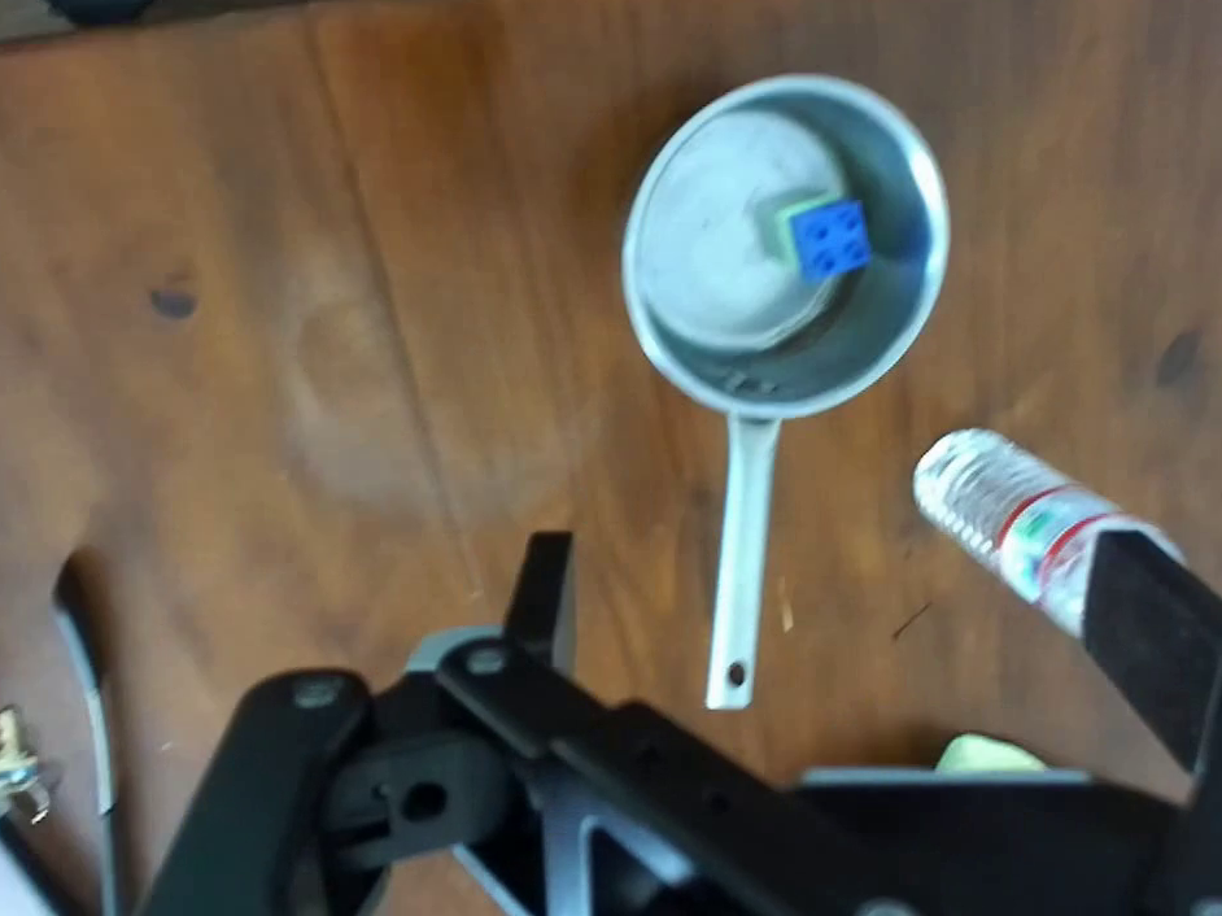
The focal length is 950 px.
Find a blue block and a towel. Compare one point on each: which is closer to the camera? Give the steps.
Blue block: pixel (830, 239), depth ≈ 48.6 cm
Towel: pixel (989, 755), depth ≈ 67.4 cm
Comparison: 48.6 < 67.4
Closer: blue block
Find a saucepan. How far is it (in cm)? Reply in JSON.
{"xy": [743, 370], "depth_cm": 50.3}
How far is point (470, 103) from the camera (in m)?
0.452
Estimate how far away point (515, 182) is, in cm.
47.0
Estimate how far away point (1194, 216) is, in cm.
57.5
